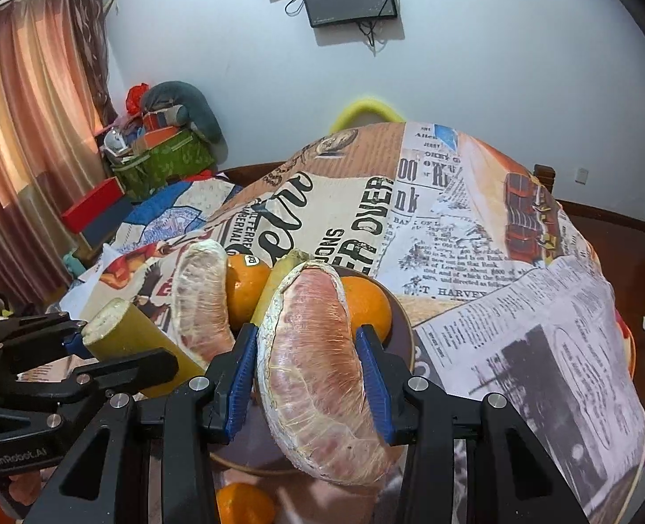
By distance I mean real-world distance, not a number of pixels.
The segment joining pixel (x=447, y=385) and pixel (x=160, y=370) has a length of 178 mm.
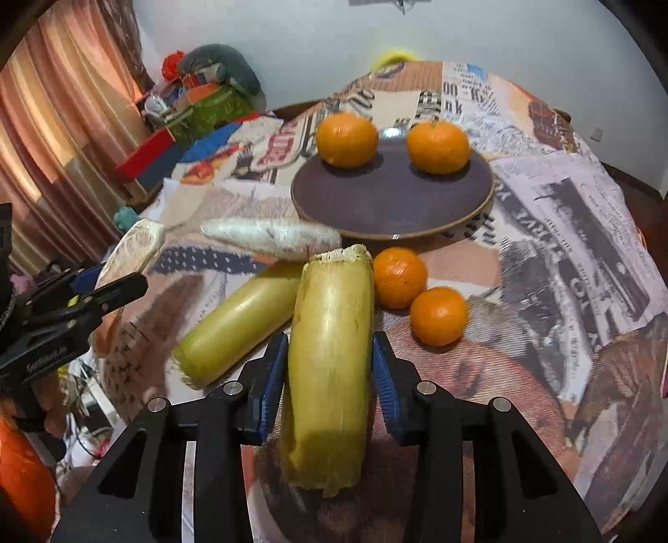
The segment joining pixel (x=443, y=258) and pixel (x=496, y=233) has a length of 55 mm.
